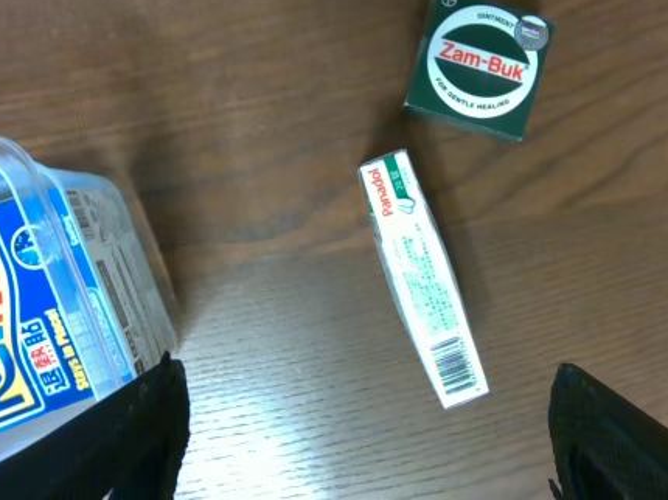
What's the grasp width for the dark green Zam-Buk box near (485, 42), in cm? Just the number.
6.1
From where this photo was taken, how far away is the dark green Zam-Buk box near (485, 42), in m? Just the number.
0.250
